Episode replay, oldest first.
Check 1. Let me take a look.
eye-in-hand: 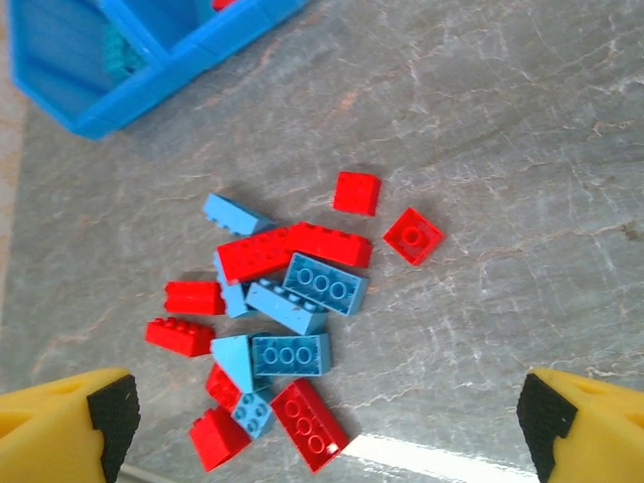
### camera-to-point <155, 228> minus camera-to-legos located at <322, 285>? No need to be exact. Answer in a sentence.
The difference in camera distance, point <155, 228> minus the legos located at <322, 285>, is 117 millimeters.

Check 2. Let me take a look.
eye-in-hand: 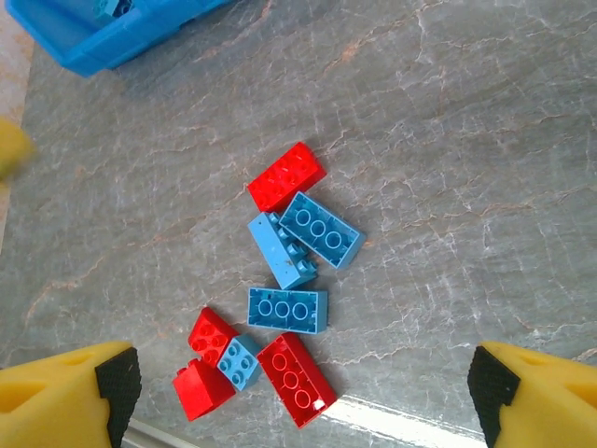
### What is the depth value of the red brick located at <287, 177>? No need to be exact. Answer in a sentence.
From the look of it, the red brick located at <287, 177> is 307 millimeters from the camera.

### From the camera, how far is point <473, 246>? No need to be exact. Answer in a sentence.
In this image, the depth of point <473, 246> is roughly 254 millimeters.

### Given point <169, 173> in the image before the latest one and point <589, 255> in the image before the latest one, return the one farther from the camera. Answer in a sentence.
For point <169, 173> in the image before the latest one versus point <589, 255> in the image before the latest one, the deeper object is point <169, 173> in the image before the latest one.

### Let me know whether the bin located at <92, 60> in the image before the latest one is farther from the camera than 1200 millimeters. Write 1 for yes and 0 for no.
0

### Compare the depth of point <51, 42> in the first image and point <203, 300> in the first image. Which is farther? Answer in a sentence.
Of point <51, 42> in the first image and point <203, 300> in the first image, the camera is farther from point <51, 42> in the first image.

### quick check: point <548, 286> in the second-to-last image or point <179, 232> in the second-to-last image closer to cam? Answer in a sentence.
Of the two, point <548, 286> in the second-to-last image and point <179, 232> in the second-to-last image, the one nearest the camera is point <548, 286> in the second-to-last image.

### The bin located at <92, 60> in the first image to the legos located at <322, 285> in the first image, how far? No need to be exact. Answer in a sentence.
The distance of the bin located at <92, 60> in the first image from the legos located at <322, 285> in the first image is about 434 millimeters.

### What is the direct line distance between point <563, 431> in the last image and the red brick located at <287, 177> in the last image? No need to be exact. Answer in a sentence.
distance from point <563, 431> in the last image to the red brick located at <287, 177> in the last image is roughly 262 millimeters

